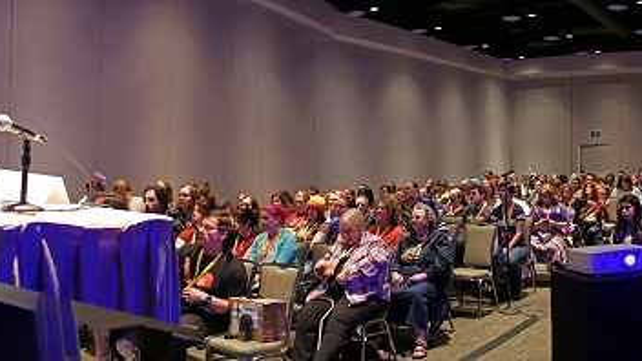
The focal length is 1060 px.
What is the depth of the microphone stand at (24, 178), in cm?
265.4
